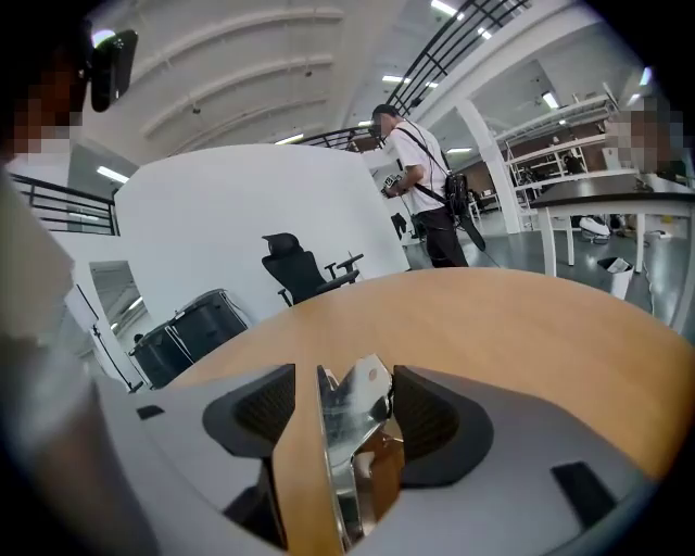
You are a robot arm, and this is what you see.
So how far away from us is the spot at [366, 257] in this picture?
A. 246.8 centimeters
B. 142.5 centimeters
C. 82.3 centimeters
A
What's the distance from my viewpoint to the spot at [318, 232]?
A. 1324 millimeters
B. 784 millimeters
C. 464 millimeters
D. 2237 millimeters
D
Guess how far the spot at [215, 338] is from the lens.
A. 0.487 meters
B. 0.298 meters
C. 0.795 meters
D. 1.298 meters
D
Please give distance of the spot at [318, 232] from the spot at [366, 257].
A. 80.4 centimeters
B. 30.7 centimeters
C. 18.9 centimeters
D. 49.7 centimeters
A
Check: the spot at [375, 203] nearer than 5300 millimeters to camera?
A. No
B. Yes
B
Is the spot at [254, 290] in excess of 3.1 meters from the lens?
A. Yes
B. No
B
